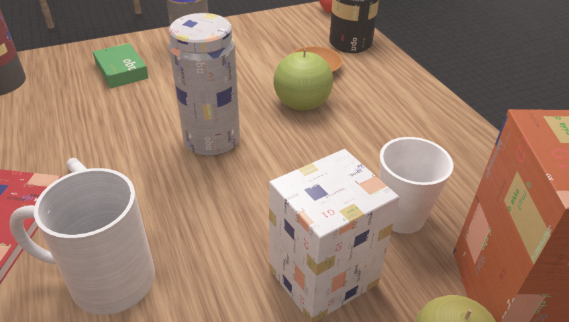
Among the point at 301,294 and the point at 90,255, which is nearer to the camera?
the point at 90,255

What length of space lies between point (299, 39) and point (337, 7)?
0.09 meters

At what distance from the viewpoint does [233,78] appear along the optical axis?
530 mm

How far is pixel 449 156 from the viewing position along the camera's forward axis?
0.47 m

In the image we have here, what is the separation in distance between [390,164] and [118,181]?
0.26 meters

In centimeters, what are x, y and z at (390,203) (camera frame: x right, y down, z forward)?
(8.1, 3.2, 37.5)

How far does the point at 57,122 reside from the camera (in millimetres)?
626

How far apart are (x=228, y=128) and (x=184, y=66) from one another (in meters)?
0.09

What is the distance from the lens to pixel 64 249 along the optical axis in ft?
1.20

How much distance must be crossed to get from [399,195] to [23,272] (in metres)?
0.35

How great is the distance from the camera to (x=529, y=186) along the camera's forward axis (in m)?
0.34

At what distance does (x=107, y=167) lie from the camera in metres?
0.56

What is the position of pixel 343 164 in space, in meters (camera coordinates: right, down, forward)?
(0.048, 0.002, 0.403)

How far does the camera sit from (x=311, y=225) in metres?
0.35

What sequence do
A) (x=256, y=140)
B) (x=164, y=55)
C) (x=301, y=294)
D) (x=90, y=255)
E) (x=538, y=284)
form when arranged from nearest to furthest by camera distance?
(x=538, y=284), (x=90, y=255), (x=301, y=294), (x=256, y=140), (x=164, y=55)

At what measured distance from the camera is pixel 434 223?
0.51m

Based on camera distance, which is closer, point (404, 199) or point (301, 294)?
point (301, 294)
